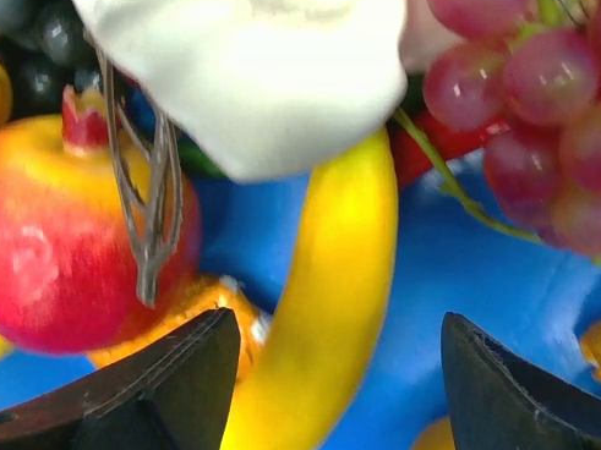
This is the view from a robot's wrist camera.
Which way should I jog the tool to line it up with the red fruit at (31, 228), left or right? left
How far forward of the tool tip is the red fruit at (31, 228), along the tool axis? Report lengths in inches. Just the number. 0.6
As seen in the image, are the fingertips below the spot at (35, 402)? no
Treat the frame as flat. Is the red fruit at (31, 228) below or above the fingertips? above
